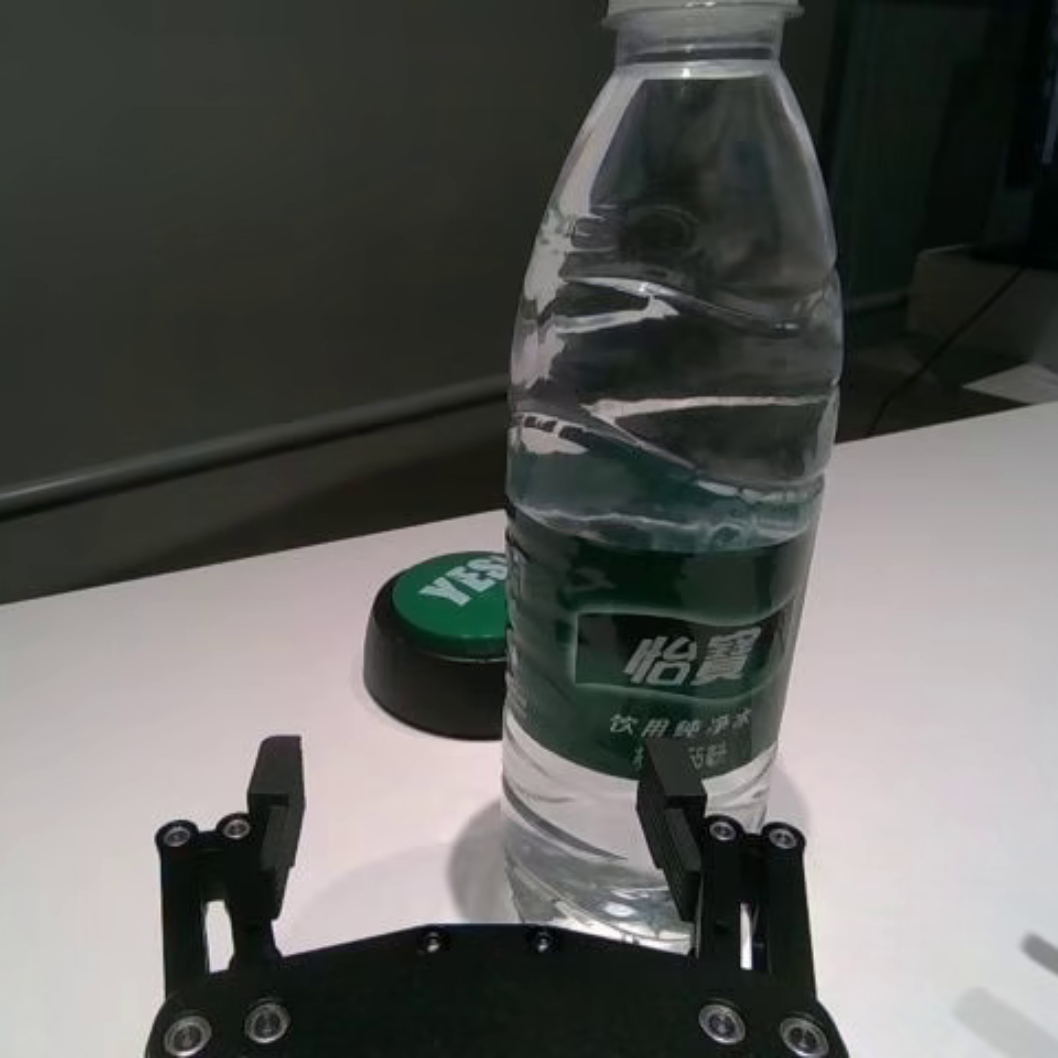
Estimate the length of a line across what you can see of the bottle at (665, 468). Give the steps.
Real span ≈ 6.0 cm
Opposite edges: (510, 454), (821, 482)
Span in pixels = √((821 - 510)² + (482 - 454)²) = 312 px
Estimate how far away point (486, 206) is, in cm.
94.8
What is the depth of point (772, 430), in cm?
15.4
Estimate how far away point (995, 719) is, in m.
0.300
